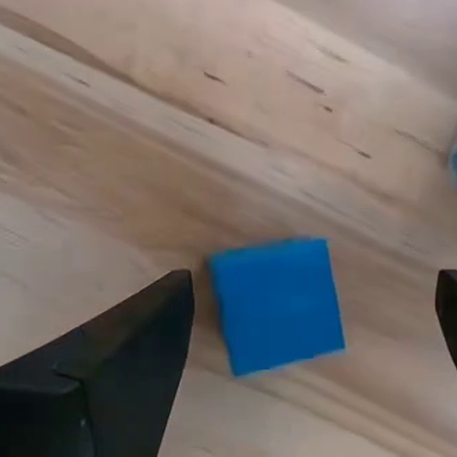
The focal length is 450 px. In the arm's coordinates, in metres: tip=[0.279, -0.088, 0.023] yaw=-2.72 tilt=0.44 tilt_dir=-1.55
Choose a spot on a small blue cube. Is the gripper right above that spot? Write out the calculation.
Small blue cube: pixel (274, 277)
Going straight down, the gripper lands at: (315, 284)
Offset right in the picture ≈ -0.011 m
Offset up in the picture ≈ 0.002 m
Picture right, in the arm's axes = (cos(yaw), sin(yaw)) = (cos(-2.72), sin(-2.72)) = (-0.912, -0.409)
Picture up, in the arm's axes = (-sin(yaw), cos(yaw)) = (0.409, -0.912)
Move = offset right × picture right + offset up × picture up = -0.011 × (-0.912, -0.409) + 0.002 × (0.409, -0.912) = (0.011, 0.003) m
New position = tip + move = (0.279, -0.088) + (0.011, 0.003) = (0.290, -0.085) m
Distance to move = √(0.011² + 0.003²) = 0.011 m
Lined up (within 0.02 m)? 0.011 < 0.02, so yes
